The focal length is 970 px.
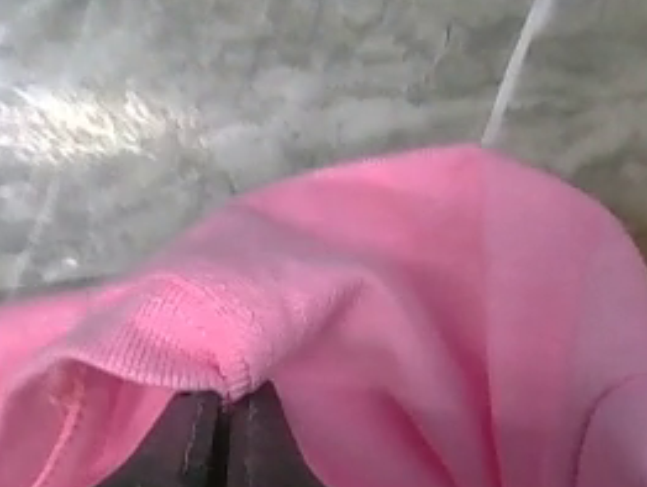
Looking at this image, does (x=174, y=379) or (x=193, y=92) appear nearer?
(x=174, y=379)

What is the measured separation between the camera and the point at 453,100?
0.187 meters

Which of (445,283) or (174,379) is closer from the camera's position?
(174,379)

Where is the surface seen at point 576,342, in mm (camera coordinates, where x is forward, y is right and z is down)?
(157, 40, 16)

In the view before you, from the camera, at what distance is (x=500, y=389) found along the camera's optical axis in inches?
6.25

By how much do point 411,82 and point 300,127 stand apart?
2.3cm

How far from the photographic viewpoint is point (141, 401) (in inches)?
6.40

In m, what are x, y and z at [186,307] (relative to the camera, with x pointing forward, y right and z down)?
(0.144, -0.021, 0.010)

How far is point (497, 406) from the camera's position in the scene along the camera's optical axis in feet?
0.522

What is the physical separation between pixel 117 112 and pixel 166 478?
105mm

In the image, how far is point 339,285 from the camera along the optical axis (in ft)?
0.493

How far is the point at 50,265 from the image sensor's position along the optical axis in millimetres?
190

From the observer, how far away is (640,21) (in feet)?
0.609

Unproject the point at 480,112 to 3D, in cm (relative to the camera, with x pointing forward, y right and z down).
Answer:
(18.7, 2.9, -2.5)

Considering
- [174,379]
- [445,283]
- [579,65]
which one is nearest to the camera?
[174,379]

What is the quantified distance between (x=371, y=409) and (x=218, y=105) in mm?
67

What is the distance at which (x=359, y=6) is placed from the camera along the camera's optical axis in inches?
7.34

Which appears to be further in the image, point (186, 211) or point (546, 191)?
point (186, 211)

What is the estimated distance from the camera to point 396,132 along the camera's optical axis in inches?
7.37

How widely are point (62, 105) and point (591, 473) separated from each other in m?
0.117

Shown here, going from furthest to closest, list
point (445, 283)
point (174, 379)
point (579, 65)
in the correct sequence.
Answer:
point (579, 65), point (445, 283), point (174, 379)

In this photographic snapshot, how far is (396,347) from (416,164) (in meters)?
0.035

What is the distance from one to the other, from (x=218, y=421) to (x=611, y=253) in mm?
75
